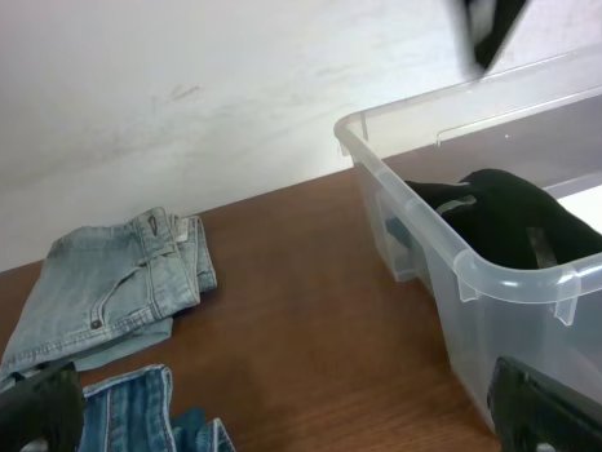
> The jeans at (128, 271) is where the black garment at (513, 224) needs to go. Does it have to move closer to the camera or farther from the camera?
Farther
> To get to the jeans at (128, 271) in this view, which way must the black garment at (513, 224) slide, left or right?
Left
